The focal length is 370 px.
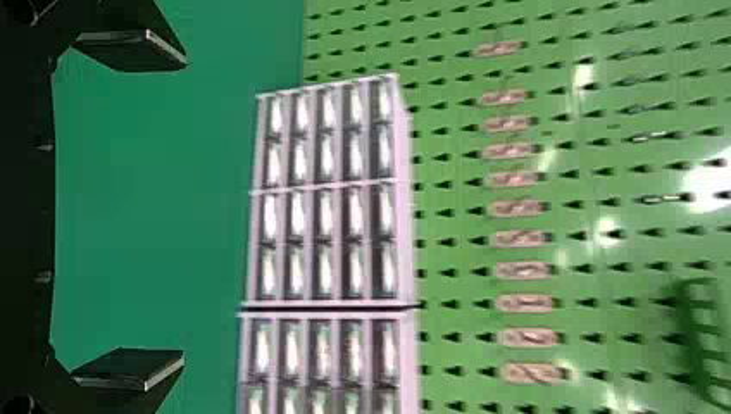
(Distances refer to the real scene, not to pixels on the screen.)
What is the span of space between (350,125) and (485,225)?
0.890 feet

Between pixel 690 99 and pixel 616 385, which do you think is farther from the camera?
pixel 690 99

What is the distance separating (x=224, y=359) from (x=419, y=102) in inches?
20.66

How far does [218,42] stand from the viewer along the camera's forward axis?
50.8cm

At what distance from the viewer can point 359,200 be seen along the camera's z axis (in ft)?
1.668

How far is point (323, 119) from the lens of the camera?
0.552m

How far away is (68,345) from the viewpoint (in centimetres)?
29.4

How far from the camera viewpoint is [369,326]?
460 mm

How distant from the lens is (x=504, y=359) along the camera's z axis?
0.556 meters

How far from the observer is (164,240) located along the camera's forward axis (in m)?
0.397

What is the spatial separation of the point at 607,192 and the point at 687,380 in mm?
276

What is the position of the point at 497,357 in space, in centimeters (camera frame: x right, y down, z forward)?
(19.6, 22.3, 55.9)

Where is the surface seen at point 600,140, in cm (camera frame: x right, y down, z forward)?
(37.7, -11.3, 59.6)

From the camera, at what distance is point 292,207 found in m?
0.532

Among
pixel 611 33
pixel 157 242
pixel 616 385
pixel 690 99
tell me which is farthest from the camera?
pixel 611 33

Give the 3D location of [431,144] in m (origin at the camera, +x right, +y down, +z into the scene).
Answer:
(0.115, -0.119, 0.664)

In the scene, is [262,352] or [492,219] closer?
[262,352]

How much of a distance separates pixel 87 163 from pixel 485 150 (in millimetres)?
550

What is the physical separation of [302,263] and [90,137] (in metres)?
0.276

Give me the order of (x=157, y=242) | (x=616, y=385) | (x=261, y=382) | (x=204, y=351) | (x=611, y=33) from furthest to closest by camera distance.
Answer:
(x=611, y=33), (x=616, y=385), (x=261, y=382), (x=204, y=351), (x=157, y=242)

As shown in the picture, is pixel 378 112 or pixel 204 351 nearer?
pixel 204 351

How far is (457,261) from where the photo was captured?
1.989ft

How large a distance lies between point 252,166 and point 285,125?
80 millimetres
